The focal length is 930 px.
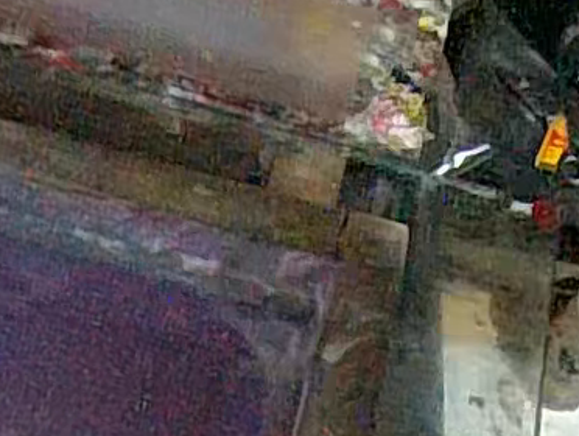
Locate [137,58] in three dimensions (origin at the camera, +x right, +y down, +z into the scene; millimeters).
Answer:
(-85, -89, 508)

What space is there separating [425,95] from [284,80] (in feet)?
0.27

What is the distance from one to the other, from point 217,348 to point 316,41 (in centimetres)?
19.5

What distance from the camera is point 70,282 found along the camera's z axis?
435 millimetres

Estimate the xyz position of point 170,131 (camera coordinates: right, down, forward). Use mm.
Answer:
(-66, -48, 505)

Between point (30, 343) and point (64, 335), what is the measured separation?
0.02m

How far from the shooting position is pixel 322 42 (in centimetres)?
53.0

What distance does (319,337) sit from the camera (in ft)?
1.42

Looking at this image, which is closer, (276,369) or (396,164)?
(276,369)

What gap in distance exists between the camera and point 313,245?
0.43m

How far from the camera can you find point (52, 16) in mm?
514

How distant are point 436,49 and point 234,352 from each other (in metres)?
0.23

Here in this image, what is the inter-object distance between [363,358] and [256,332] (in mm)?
51

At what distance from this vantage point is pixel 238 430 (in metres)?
0.42

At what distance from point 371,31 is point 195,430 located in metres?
0.25

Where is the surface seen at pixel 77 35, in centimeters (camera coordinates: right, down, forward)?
(-12.0, -10.3, 51.2)

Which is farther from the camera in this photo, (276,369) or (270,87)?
(270,87)

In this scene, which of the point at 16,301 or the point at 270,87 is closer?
the point at 16,301

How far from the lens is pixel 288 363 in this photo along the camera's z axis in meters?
0.43

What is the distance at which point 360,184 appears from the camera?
498mm

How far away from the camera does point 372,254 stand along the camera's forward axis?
1.412ft
